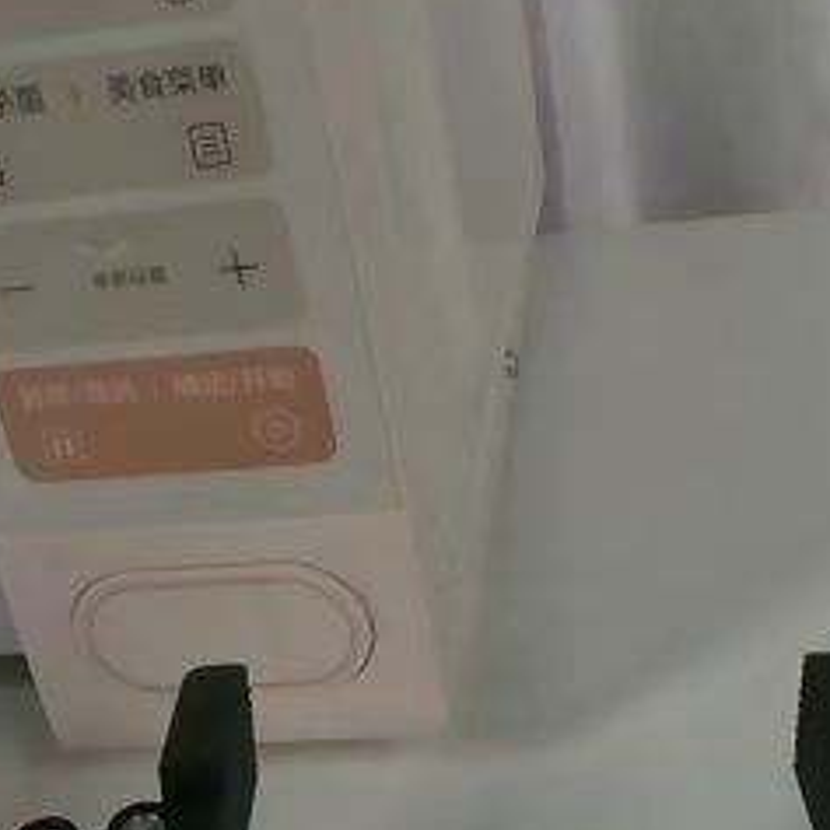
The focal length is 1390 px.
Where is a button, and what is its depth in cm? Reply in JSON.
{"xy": [295, 621], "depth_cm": 25.1}
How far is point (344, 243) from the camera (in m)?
0.219
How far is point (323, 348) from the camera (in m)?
0.227
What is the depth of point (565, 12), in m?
0.548
